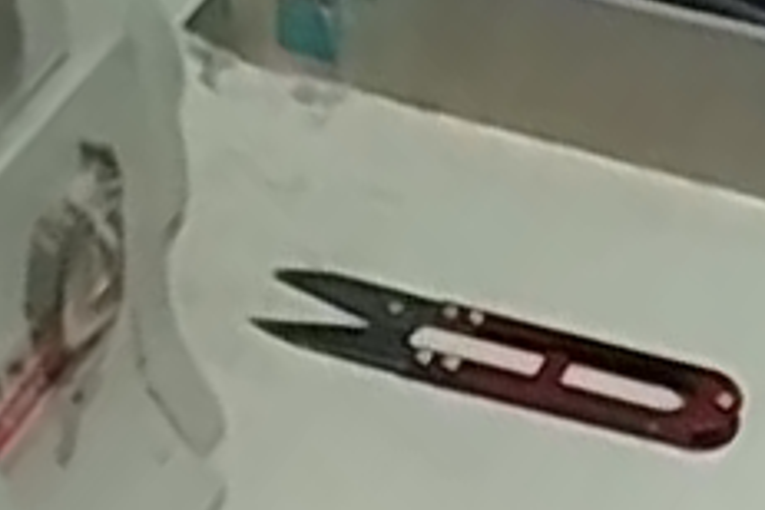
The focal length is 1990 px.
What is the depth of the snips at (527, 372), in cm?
48.0
